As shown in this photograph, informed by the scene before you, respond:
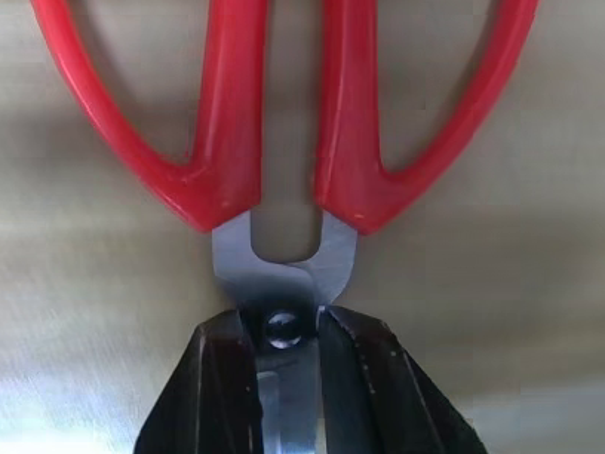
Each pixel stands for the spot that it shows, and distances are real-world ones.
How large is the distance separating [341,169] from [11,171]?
5.7cm

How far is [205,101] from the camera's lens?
9.9 centimetres

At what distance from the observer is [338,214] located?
0.104 metres

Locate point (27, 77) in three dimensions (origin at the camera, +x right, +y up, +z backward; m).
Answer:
(-0.046, 0.025, -0.096)

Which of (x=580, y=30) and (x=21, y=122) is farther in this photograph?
(x=580, y=30)

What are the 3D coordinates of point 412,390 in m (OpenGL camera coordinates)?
(0.014, -0.021, -0.076)

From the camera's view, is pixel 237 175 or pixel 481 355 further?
pixel 481 355

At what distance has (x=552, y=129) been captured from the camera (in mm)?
118

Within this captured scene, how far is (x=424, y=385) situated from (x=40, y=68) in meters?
0.079

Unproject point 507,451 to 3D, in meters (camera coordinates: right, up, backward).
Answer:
(0.042, -0.047, -0.123)

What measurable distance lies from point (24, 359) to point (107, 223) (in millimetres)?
30

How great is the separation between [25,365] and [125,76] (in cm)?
5.5

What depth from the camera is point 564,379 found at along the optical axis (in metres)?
0.125

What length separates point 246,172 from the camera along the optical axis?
9.9 centimetres

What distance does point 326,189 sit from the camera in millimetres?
104

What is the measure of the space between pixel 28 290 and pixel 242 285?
0.127 feet

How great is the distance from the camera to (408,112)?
0.360ft

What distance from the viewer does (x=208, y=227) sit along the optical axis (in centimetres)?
9.9

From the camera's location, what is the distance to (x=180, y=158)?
0.334ft
